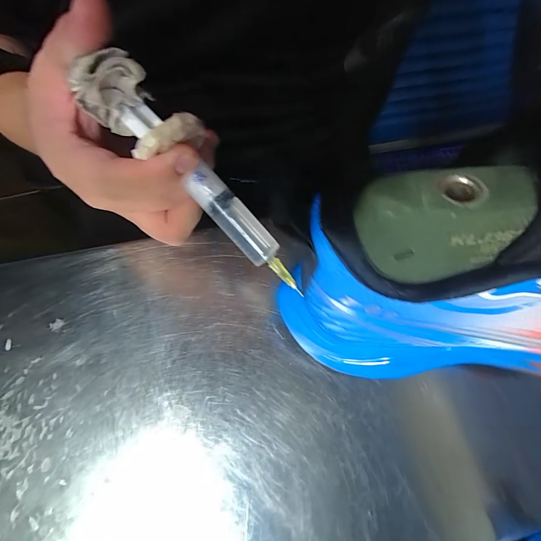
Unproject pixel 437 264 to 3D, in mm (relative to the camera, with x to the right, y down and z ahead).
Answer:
(71, -3, 133)

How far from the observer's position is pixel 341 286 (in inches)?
5.35

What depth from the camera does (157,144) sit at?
130 millimetres

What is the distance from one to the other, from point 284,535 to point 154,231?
0.615ft

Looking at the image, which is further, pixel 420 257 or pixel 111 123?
pixel 111 123

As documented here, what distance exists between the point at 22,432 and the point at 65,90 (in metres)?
0.189

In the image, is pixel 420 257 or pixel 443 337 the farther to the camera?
pixel 443 337

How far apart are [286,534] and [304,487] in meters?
0.025

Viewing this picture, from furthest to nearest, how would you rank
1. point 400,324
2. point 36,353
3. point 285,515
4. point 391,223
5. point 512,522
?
1. point 512,522
2. point 36,353
3. point 285,515
4. point 400,324
5. point 391,223

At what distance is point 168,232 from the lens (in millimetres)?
186

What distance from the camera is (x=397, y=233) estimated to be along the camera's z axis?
124 mm

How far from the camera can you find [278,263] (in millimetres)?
167

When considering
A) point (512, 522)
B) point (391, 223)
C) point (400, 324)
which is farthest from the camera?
point (512, 522)

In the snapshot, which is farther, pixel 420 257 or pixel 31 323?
pixel 31 323

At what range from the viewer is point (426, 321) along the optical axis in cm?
14.1

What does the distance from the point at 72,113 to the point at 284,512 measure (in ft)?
0.789

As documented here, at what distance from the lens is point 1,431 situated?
18.2 centimetres

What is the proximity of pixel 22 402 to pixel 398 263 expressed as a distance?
226 mm

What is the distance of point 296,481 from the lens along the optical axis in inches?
7.18

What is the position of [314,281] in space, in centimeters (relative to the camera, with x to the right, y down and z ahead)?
(2.1, 0.5, 14.8)

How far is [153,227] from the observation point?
18.5cm

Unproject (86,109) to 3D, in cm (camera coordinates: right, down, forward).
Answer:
(-8.5, -7.5, 14.6)
